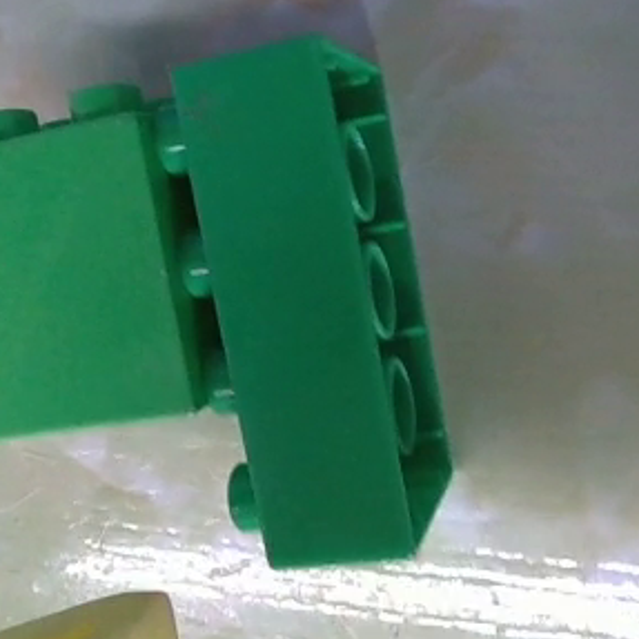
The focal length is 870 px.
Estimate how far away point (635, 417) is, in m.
0.129
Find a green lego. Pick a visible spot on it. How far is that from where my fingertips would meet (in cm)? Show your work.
Where the fingertips would meet: at (421, 626), depth: about 9.3 cm
Green lego: at (288, 156), depth: about 10.2 cm
Forward = object depth - fingertip depth = 10.2 - 9.3 = 0.9 cm
Right of the fingertips: about -1.5 cm
Down from the fingertips: about -5.2 cm
Distance = sqrt(forward^2 + right^2 + down^2) = sqrt(0.9^2 + (-1.5)^2 + (-5.2)^2) = 5.5 cm
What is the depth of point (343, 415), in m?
0.104
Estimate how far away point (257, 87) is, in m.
0.102
